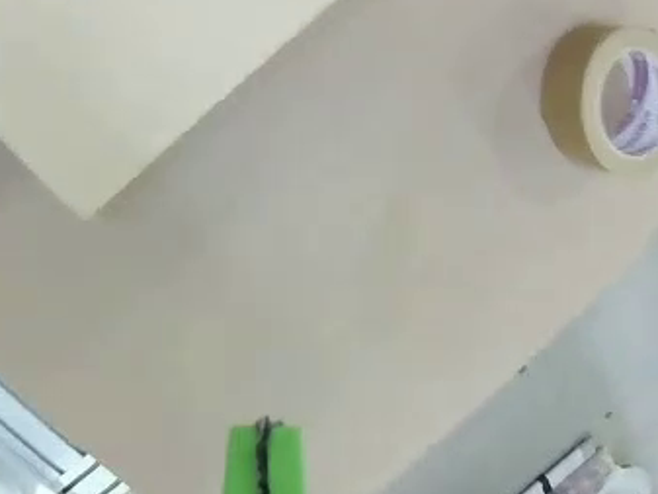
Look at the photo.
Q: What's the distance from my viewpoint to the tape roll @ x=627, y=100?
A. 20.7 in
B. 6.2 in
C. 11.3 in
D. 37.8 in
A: A. 20.7 in
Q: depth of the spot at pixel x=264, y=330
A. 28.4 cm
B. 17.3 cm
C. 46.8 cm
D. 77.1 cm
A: C. 46.8 cm
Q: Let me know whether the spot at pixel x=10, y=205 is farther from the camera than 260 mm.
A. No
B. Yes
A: B. Yes
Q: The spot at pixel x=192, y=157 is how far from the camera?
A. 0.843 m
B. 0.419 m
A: B. 0.419 m
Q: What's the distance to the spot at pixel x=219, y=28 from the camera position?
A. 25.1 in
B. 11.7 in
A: B. 11.7 in
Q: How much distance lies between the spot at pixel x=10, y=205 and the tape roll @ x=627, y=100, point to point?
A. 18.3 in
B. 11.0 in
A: A. 18.3 in
